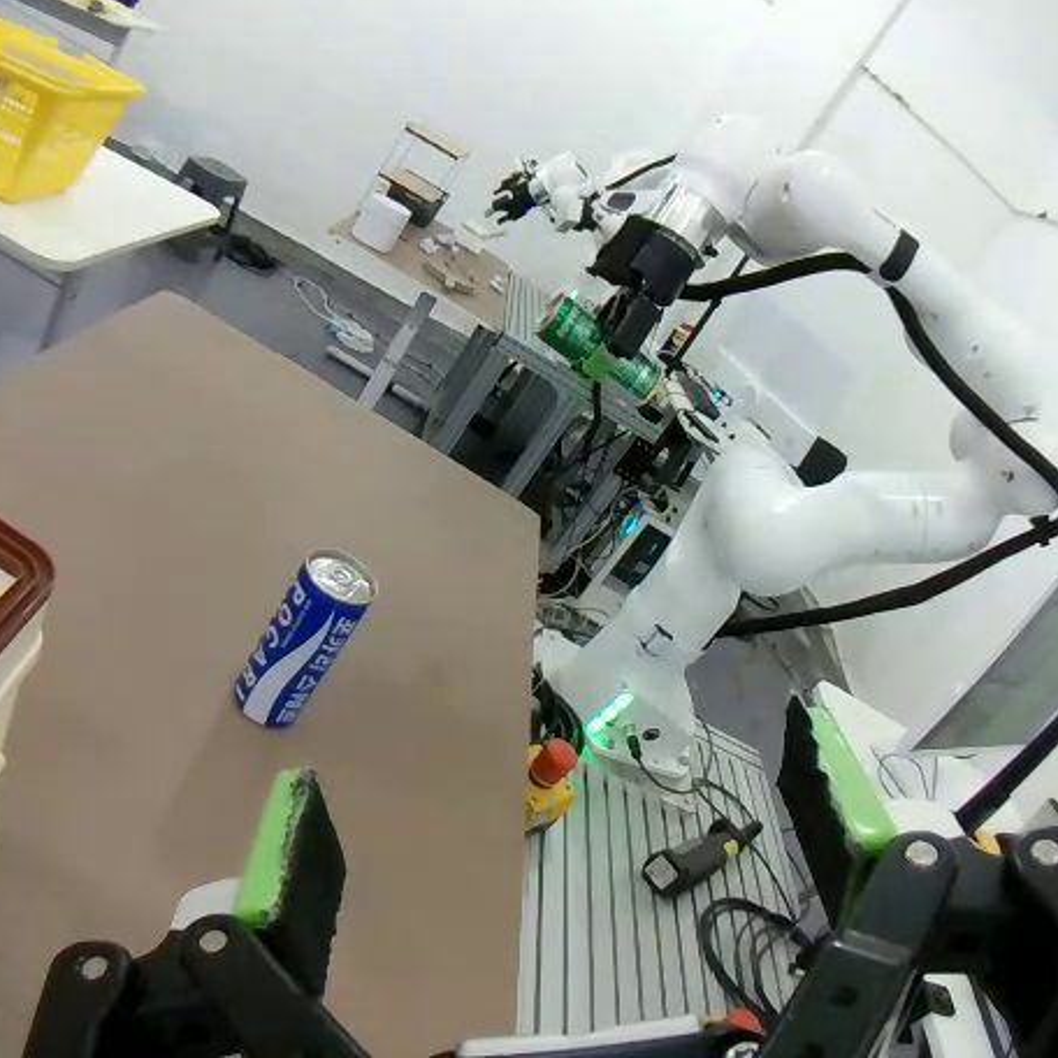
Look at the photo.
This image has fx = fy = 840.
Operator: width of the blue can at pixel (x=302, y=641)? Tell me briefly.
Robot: roughly 47 mm
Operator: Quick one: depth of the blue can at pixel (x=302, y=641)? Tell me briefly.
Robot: 531 mm, roughly.
